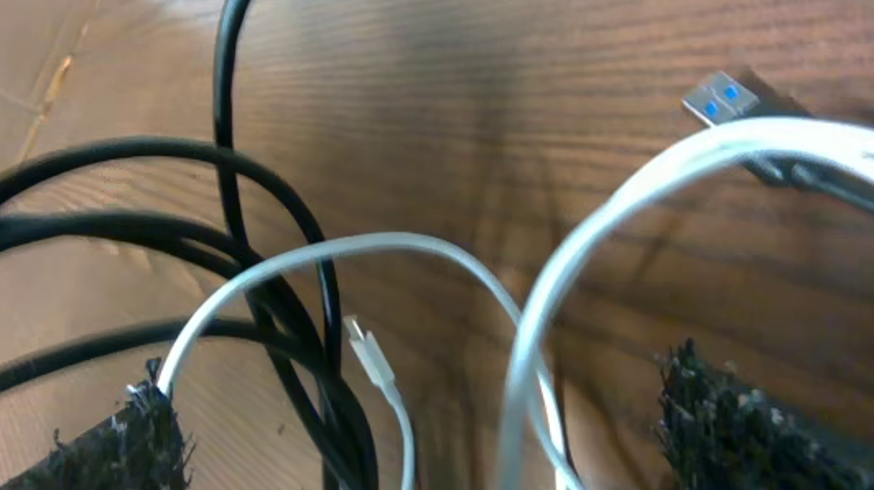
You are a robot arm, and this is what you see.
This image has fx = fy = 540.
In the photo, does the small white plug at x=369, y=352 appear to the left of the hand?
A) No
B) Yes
B
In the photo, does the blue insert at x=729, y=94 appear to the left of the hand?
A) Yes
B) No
B
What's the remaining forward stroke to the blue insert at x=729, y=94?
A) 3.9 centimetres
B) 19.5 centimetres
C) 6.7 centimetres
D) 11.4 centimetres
C
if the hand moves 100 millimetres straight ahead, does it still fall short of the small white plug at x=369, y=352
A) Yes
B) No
B
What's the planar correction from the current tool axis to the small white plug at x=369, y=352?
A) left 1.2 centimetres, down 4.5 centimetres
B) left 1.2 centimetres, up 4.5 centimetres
A
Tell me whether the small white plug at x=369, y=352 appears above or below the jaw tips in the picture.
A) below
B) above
B
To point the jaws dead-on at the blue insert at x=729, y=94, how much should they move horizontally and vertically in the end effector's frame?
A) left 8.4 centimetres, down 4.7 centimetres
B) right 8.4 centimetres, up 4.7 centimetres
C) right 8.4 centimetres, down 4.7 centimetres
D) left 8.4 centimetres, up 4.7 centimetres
B
